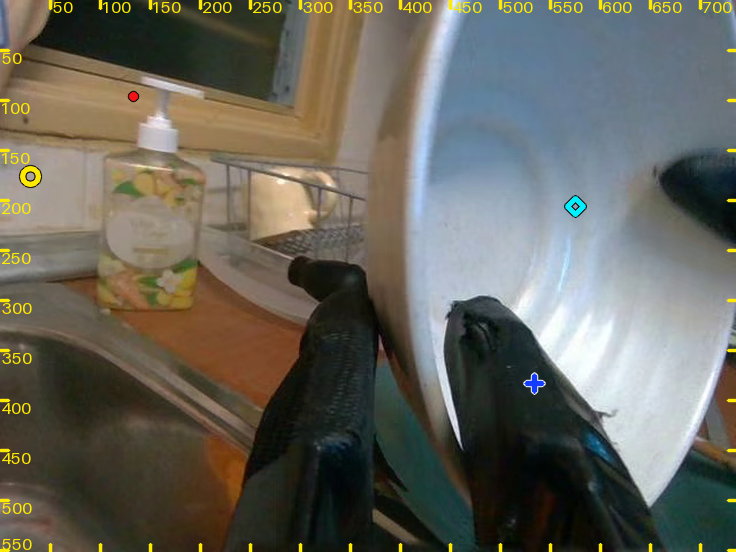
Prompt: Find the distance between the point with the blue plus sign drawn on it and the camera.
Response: ~6.7 cm

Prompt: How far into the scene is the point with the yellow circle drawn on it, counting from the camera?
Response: ~38.8 cm

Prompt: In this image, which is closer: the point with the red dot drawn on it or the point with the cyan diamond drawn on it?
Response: the point with the cyan diamond drawn on it

